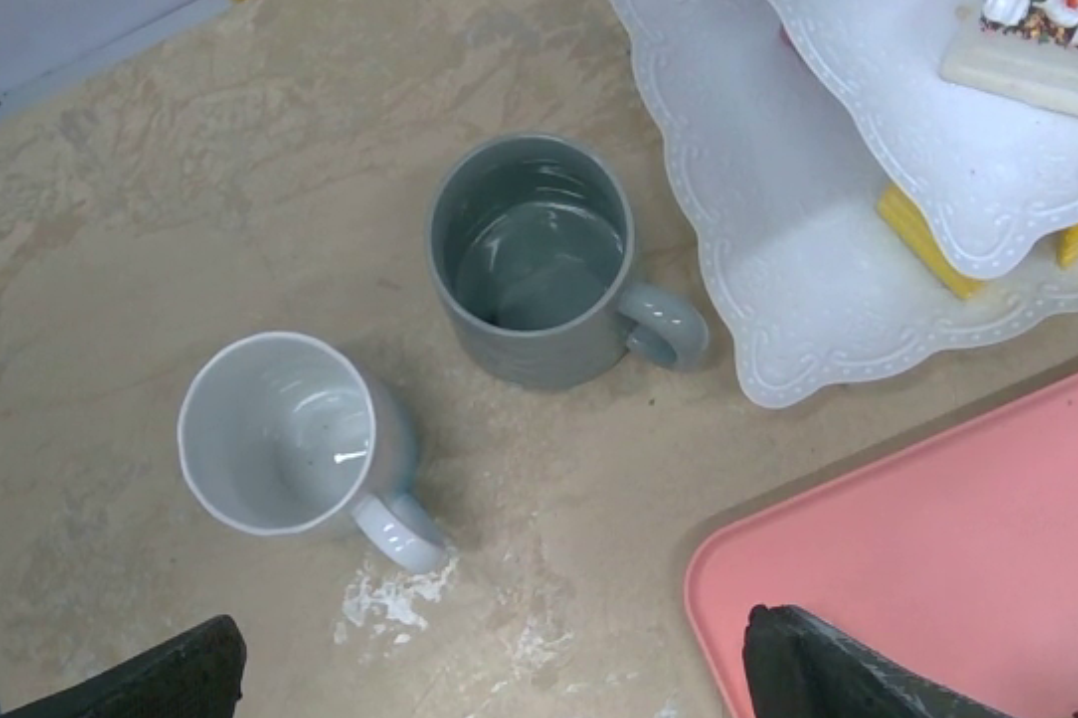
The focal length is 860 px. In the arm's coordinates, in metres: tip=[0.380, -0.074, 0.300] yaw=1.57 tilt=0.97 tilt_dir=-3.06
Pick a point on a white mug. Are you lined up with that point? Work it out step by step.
White mug: pixel (295, 434)
Where the gripper would land if lowered straight down: (598, 606)
Gap right in the image ≈ -0.155 m
Gap up in the image ≈ 0.087 m
Image right, in the arm's axes = (cos(yaw), sin(yaw)) = (cos(1.57), sin(1.57)) = (0.001, 1.000)
Image up, in the arm's axes = (-sin(yaw), cos(yaw)) = (-1.000, 0.001)
Move = gap right × image right + gap up × image up = -0.155 × (0.001, 1.000) + 0.087 × (-1.000, 0.001) = (-0.087, -0.155) m
Goal = tip + move = (0.380, -0.074) + (-0.087, -0.155) = (0.293, -0.229) m
Length of the move = √((-0.087)² + (-0.155)²) = 0.178 m
Lined up (within 0.02 m)? 0.178 ≥ 0.02, so no
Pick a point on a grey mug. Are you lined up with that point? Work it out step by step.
Grey mug: pixel (553, 259)
Where the gripper would land if lowered straight down: (598, 606)
Gap right in the image ≈ -0.021 m
Gap up in the image ≈ 0.174 m
Image right, in the arm's axes = (cos(yaw), sin(yaw)) = (cos(1.57), sin(1.57)) = (0.001, 1.000)
Image up, in the arm's axes = (-sin(yaw), cos(yaw)) = (-1.000, 0.001)
Move = gap right × image right + gap up × image up = -0.021 × (0.001, 1.000) + 0.174 × (-1.000, 0.001) = (-0.174, -0.021) m
Goal = tip + move = (0.380, -0.074) + (-0.174, -0.021) = (0.206, -0.095) m
Length of the move = √((-0.174)² + (-0.021)²) = 0.175 m
Lined up (within 0.02 m)? 0.175 ≥ 0.02, so no
